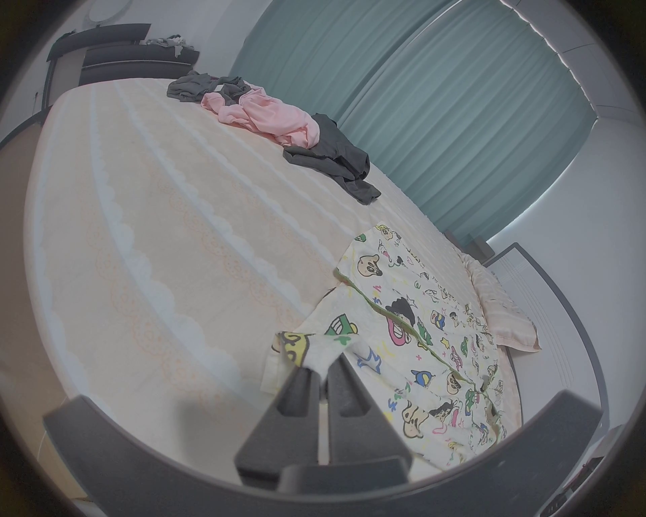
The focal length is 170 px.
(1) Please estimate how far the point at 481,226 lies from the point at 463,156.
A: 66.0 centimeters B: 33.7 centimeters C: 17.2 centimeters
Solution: A
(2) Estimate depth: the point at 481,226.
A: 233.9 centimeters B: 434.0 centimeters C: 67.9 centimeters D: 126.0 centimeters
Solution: D
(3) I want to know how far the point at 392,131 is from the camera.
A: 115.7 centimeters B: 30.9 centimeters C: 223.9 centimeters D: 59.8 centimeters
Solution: A
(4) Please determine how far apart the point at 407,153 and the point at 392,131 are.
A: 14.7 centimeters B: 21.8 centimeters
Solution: B
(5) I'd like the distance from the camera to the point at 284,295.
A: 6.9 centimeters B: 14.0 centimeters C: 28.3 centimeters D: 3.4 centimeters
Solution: B
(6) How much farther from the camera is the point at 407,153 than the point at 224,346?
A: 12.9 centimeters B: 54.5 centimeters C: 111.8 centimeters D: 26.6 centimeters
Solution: C
